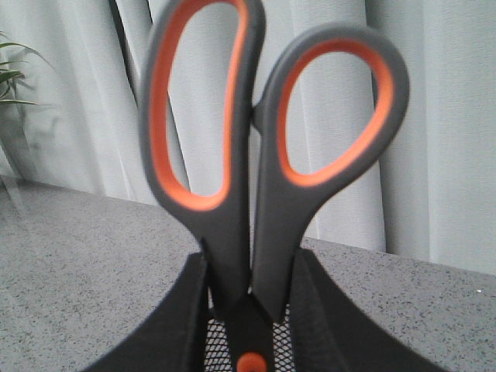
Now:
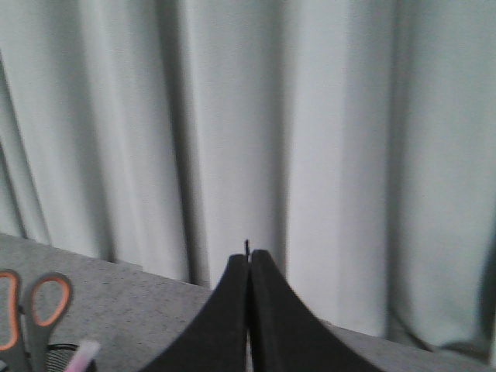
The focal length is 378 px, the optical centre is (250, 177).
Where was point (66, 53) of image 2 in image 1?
out of view
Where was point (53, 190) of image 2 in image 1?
[198, 139]
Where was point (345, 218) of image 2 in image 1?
out of view
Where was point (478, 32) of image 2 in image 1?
out of view
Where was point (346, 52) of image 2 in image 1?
out of view
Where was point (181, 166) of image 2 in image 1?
hidden
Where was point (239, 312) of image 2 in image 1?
on the gripper
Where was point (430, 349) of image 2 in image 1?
out of view
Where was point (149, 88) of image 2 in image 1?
out of view
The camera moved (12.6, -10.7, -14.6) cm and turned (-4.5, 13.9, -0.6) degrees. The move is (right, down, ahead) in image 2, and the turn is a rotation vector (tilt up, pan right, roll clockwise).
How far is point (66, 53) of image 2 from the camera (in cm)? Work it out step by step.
Same point in image 1: out of view, so can't triangulate
Depth by eye ~ 51.4 cm
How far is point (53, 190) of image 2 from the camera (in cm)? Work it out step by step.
Same point in image 1: (198, 139)
Lens distortion: small
With the camera's turn undone = (198, 139) rotated by (4.5, -13.9, 0.6) degrees = (99, 104)
Shift in y = 104 - 190 = -86 px
Pixels from centre = 104 - 177 = -73 px
Depth = (focal length * move down - pixels from centre * move ahead) / shift = (378 * (-10.7) - (-73) * (-14.6)) / (-86) = (-4044.6 - 1065.8) / (-86) = -5110.4 / (-86) = 59.4 cm
